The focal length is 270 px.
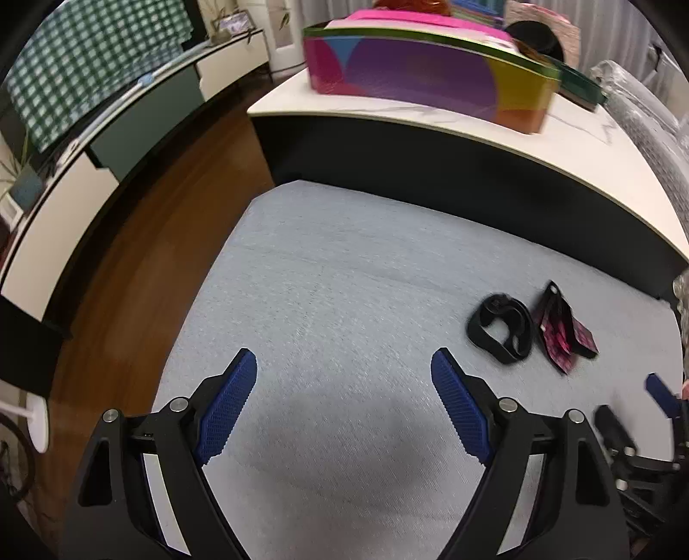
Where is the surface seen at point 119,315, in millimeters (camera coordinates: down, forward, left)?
(107, 615, 720)

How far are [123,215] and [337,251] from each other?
114.0cm

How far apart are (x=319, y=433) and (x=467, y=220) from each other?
0.236m

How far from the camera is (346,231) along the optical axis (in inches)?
9.85

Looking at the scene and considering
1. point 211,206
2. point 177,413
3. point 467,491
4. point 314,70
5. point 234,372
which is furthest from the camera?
point 211,206

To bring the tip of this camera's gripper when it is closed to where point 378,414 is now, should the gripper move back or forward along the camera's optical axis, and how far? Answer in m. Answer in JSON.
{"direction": "forward", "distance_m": 0.046}

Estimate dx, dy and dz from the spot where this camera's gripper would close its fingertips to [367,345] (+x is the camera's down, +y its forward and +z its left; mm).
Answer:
(15, 70, -18)

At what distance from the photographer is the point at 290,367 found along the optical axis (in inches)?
7.80

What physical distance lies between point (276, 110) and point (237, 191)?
65.8 centimetres

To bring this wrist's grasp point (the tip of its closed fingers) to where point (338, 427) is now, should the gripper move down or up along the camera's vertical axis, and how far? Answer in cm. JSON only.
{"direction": "down", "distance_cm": 7.2}

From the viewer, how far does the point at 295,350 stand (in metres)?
0.204

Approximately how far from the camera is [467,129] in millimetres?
174

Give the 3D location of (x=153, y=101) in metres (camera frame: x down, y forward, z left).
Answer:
(-0.693, 0.634, 0.732)

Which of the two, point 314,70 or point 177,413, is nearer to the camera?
point 177,413

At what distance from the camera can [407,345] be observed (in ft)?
0.650

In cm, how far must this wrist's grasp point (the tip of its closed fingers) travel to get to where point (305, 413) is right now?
8.7

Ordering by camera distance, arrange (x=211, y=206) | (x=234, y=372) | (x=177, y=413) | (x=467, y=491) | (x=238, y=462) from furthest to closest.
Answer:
(x=211, y=206) → (x=238, y=462) → (x=467, y=491) → (x=234, y=372) → (x=177, y=413)

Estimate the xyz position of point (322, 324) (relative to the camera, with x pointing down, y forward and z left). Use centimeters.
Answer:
(3.5, 21.2, 1.8)

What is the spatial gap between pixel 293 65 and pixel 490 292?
5.937 feet

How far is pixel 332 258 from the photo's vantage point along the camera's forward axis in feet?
0.784

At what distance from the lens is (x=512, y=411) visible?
0.211 feet

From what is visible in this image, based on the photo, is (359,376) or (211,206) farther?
(211,206)

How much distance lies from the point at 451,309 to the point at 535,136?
0.184m

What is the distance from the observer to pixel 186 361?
205 millimetres

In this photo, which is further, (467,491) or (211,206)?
(211,206)

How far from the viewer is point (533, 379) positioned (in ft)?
0.559

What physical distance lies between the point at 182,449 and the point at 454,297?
0.213 meters
